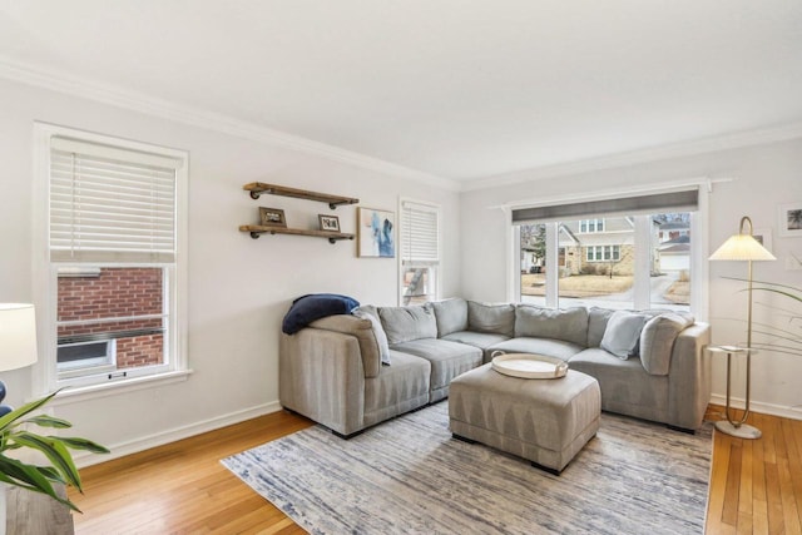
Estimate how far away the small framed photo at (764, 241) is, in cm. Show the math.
Edges: (769, 228), (769, 251)
Physical size: about 19.2 cm
Size in the image = 251 - 228 = 23 px
Focal length: about 400 px
Depth = focal length * physical size / size in the image = 400 * 19.2 / 23 = 333.9 cm
